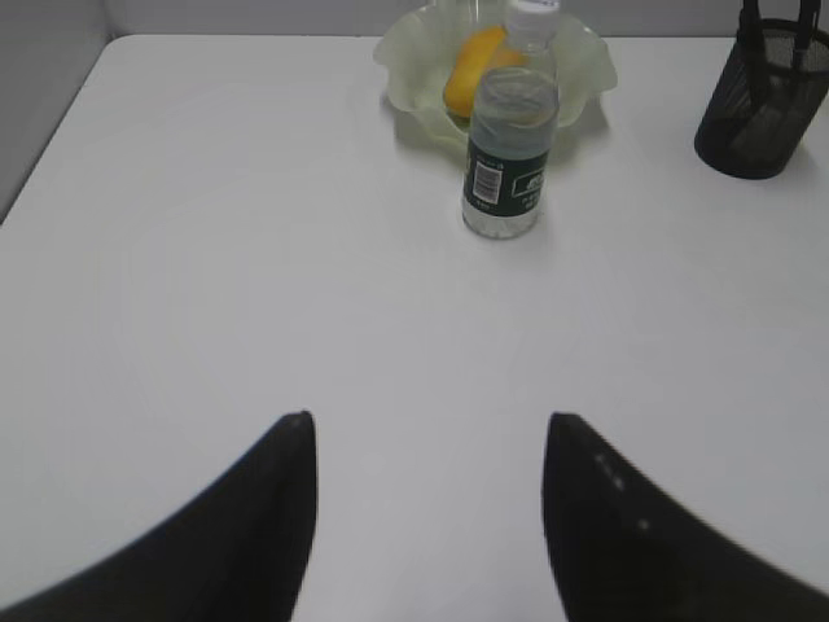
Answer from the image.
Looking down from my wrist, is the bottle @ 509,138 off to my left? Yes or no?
no
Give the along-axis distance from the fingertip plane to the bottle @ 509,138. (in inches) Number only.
12.9
